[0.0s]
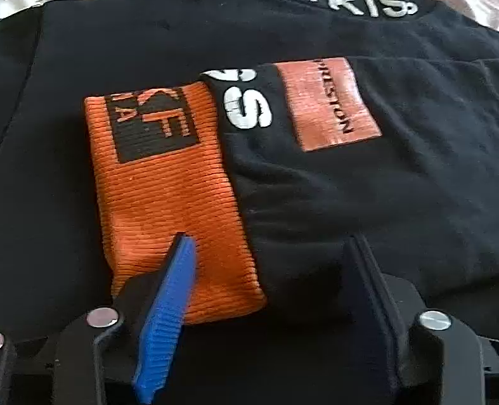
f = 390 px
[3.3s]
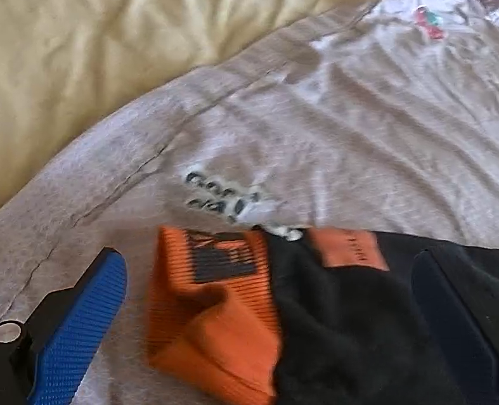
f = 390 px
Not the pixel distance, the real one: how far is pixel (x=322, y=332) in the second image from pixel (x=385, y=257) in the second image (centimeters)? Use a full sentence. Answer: The direct distance between pixel (x=322, y=332) in the second image and pixel (x=385, y=257) in the second image works out to 6.4 cm.
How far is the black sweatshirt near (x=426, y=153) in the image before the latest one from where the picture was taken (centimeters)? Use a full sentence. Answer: Looking through the camera, the black sweatshirt near (x=426, y=153) in the image before the latest one is about 16.8 cm away.
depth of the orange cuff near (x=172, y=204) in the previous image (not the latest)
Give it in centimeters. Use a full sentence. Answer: The camera's distance to the orange cuff near (x=172, y=204) in the previous image (not the latest) comes out to 12.8 cm.
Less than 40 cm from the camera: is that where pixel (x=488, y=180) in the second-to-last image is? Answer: Yes.
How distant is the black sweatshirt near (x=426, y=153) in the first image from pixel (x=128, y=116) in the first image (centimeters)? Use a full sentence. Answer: The segment joining pixel (x=128, y=116) in the first image and the black sweatshirt near (x=426, y=153) in the first image has a length of 13.1 cm.
